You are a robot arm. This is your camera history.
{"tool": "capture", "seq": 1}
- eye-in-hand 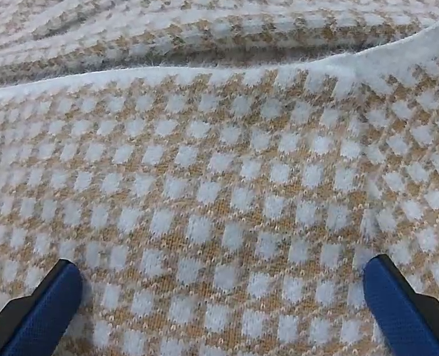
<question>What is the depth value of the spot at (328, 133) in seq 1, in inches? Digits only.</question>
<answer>5.0</answer>
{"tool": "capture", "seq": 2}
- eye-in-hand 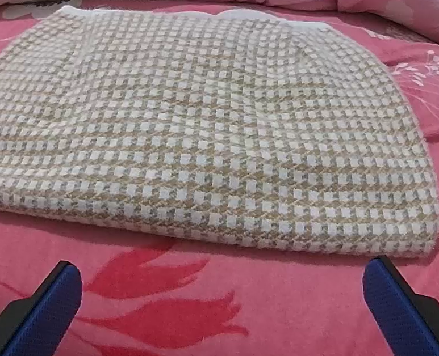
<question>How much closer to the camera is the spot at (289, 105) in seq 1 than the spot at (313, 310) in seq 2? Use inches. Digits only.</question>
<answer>4.7</answer>
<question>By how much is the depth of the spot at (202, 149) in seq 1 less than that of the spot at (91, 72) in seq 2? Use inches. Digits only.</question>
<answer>9.5</answer>
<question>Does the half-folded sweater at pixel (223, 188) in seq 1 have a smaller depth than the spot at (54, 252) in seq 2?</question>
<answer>Yes.</answer>
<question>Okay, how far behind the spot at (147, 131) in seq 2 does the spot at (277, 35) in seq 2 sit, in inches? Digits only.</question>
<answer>6.0</answer>
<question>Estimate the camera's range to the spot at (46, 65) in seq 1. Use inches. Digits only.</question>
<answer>6.8</answer>
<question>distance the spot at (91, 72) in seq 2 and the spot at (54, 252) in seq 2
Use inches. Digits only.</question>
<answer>8.2</answer>
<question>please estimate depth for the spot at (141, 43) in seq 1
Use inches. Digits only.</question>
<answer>6.1</answer>
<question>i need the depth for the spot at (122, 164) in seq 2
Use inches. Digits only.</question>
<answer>11.2</answer>
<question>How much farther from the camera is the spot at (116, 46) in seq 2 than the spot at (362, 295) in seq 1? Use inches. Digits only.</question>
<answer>11.5</answer>
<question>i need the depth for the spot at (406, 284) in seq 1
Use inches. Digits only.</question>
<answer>3.4</answer>
